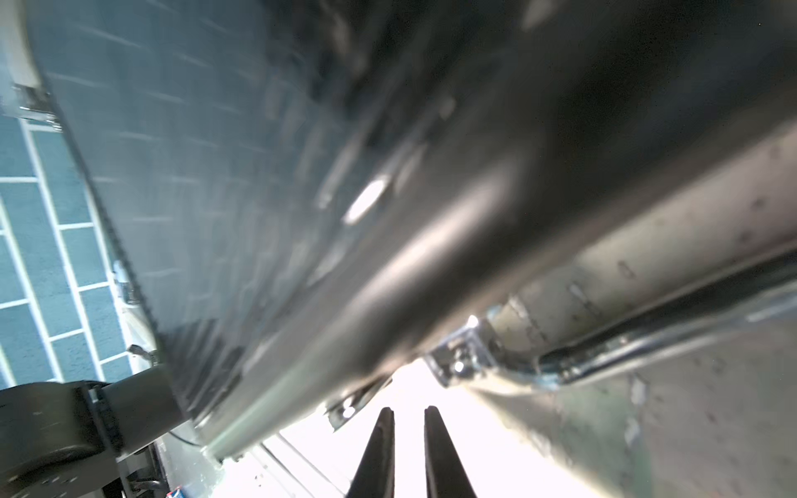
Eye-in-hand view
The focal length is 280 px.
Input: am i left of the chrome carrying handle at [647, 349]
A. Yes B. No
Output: A
